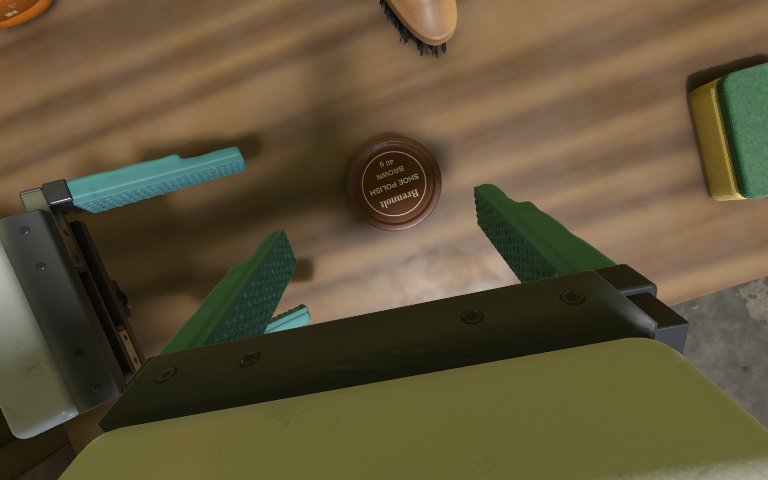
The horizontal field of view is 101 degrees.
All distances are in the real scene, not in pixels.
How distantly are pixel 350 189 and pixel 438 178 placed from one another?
7.3cm

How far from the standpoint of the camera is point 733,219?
266 millimetres

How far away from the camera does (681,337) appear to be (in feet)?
0.224

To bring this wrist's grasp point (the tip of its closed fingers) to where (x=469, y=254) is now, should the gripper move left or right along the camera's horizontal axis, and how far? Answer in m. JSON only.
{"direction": "right", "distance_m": 0.078}

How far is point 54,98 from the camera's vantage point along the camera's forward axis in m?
0.302

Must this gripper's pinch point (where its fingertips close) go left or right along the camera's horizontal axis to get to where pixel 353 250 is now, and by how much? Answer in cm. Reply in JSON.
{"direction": "left", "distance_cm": 2.6}

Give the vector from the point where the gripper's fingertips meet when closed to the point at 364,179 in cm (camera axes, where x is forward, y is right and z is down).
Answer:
(7.7, -1.5, -4.3)

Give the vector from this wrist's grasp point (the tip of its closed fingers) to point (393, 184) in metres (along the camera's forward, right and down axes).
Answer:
(0.076, 0.010, -0.038)

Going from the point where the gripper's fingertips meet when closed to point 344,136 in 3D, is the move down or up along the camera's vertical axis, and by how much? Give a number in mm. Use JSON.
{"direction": "up", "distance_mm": 86}

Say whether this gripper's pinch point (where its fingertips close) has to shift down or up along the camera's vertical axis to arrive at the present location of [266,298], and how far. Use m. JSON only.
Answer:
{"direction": "down", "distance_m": 0.034}

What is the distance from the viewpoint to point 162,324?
0.308 m

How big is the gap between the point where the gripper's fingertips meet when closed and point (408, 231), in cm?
10.3

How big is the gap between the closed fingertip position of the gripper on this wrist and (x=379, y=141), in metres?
0.103

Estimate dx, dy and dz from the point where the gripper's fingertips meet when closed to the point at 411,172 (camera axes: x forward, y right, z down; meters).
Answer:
(0.074, 0.024, -0.048)

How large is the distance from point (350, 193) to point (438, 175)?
74 millimetres

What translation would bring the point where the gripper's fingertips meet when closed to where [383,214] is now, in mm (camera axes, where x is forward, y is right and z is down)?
(78, 1, -14)

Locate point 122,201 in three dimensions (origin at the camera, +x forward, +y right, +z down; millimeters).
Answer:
(205, -169, -25)

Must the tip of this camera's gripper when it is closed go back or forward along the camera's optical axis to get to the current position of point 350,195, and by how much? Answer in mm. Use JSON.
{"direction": "forward", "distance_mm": 77}

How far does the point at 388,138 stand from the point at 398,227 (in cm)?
7.3

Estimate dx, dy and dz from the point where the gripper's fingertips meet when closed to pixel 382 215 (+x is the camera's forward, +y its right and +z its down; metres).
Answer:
(0.078, 0.000, -0.013)
